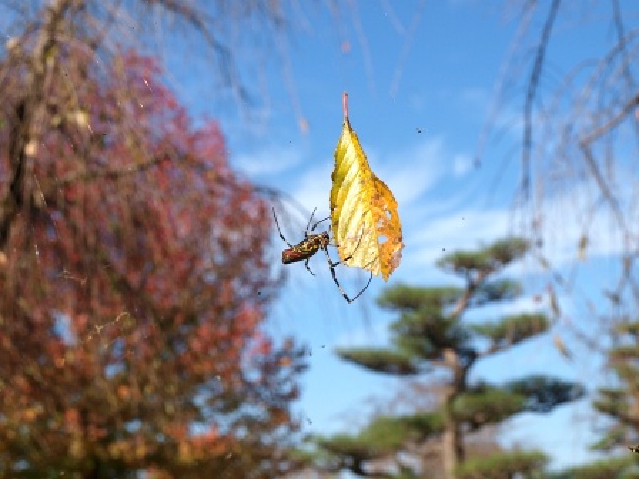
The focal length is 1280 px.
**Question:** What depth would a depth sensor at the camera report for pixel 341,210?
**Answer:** 20.9 inches.

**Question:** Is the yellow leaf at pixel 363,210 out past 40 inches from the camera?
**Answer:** No.

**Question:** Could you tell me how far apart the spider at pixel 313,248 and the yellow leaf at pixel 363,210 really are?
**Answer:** 3.2 inches.

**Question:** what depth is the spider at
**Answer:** 23.5 inches.

